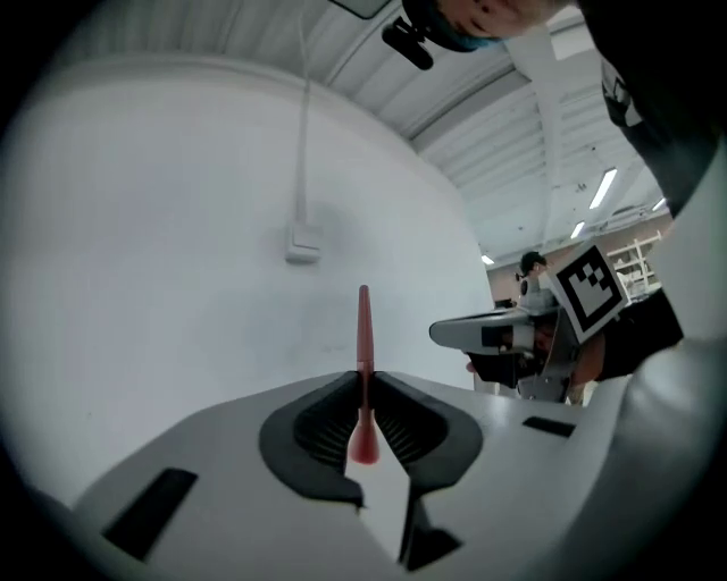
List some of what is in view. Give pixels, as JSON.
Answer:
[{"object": "thin pink-red makeup stick", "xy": [365, 329]}]

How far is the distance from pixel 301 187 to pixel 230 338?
477 mm

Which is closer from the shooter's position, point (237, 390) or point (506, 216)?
point (237, 390)

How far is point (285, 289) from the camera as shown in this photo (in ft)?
1.223

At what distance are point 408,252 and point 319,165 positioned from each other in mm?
532

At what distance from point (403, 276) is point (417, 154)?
1373 millimetres

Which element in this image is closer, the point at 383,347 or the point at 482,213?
the point at 383,347

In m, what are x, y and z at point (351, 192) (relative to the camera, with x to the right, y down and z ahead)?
(-0.049, -0.399, 0.643)

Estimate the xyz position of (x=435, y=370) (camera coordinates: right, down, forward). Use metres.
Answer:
(0.300, 0.338, 0.647)

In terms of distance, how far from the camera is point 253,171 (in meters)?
0.389

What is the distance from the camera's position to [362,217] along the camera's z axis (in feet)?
2.087

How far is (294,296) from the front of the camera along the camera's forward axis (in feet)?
1.255

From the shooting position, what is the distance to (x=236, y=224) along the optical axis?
33.3 centimetres

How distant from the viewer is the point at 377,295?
55.9cm

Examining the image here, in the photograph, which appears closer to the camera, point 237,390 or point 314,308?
point 237,390

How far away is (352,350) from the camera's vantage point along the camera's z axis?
1.435 ft

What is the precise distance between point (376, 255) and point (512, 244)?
380.5 centimetres

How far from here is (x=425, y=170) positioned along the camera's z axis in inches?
53.55
